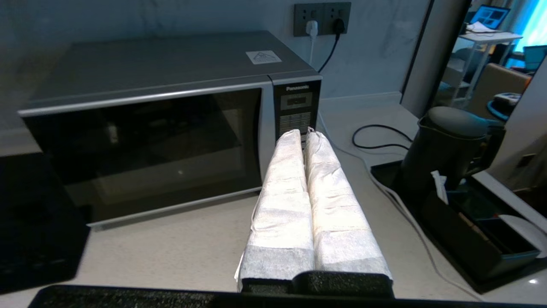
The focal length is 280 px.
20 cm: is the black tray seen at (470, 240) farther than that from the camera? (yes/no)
yes
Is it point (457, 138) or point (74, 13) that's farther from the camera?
point (74, 13)
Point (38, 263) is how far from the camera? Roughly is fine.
53 cm
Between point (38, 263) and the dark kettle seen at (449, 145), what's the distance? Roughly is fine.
82 cm
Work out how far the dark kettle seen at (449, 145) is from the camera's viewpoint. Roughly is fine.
53 cm
